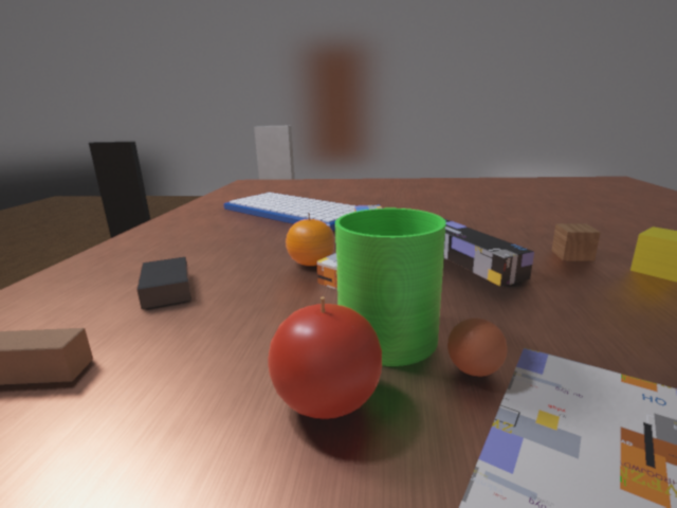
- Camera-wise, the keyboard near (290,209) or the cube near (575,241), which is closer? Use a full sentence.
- From the camera's viewpoint, the closer of the keyboard near (290,209) and the cube near (575,241) is the cube.
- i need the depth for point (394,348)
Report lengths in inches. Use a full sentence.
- The range from the camera to point (394,348) is 12.2 inches.
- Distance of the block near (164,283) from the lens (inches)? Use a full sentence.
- The z-distance from the camera to the block near (164,283) is 16.6 inches.
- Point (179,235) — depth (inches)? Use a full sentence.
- From the lens, point (179,235) is about 26.6 inches away.
